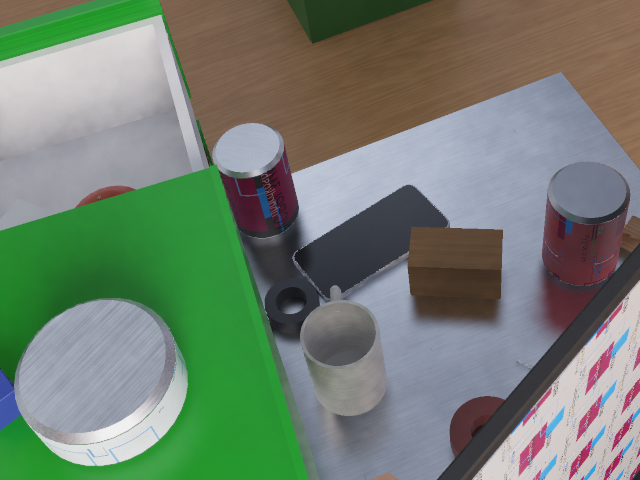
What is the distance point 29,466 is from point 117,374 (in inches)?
2.82

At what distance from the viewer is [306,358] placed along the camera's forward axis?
2.813 ft

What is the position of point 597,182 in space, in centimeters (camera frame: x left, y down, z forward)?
(-25.7, -5.3, 89.5)

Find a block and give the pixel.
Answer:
[455,262]

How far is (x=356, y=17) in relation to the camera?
219.0 cm

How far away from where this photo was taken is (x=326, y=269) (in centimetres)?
100.1

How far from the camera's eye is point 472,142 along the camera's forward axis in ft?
3.569

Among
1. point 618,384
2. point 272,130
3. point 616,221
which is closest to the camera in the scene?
point 618,384

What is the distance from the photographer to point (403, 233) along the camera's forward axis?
1016 millimetres

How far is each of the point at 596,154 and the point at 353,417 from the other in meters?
0.402

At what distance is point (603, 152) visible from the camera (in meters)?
1.055

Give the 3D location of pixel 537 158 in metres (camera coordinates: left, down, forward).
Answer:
(-0.239, -0.089, 1.062)

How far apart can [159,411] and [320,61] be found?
1.755m

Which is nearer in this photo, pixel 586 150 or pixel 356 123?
pixel 586 150

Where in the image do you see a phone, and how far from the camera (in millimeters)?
(367,242), 1015 millimeters

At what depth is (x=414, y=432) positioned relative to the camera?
89.1cm

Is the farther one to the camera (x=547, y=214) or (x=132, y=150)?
(x=547, y=214)

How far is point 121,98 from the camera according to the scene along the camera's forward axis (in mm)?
793

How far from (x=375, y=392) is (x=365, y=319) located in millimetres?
70
